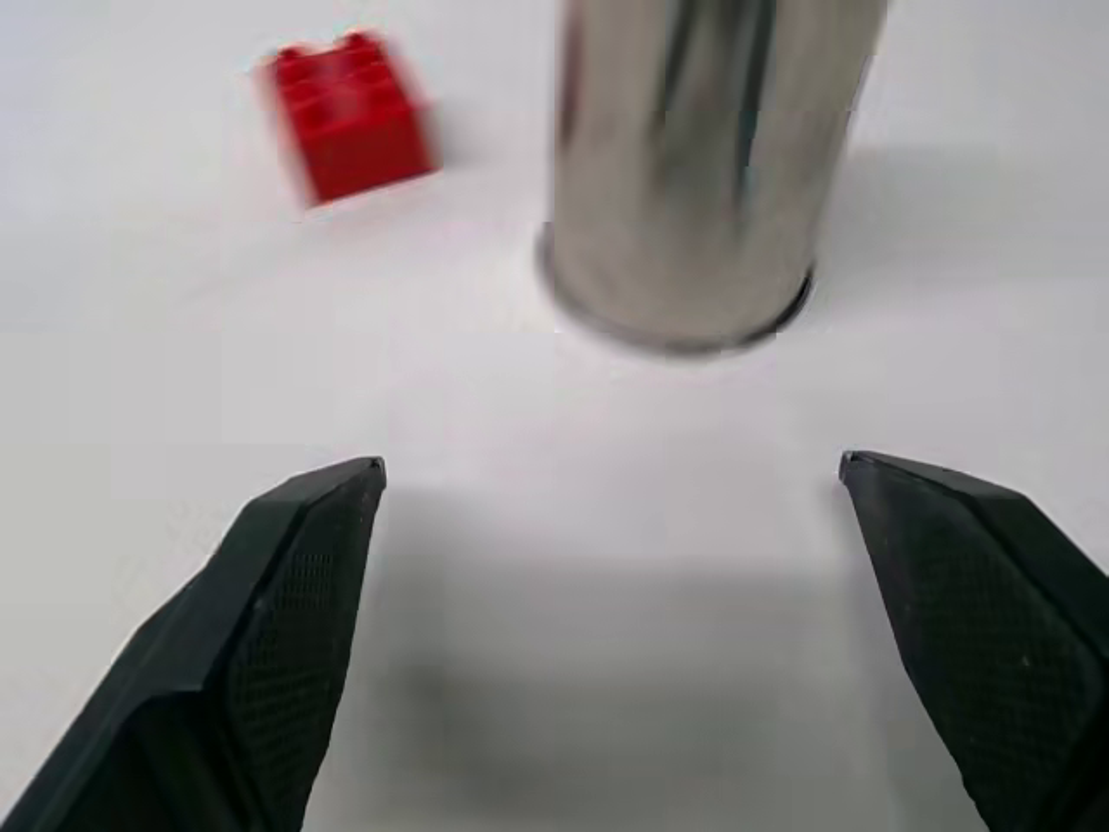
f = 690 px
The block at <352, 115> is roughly 0.028 m across.
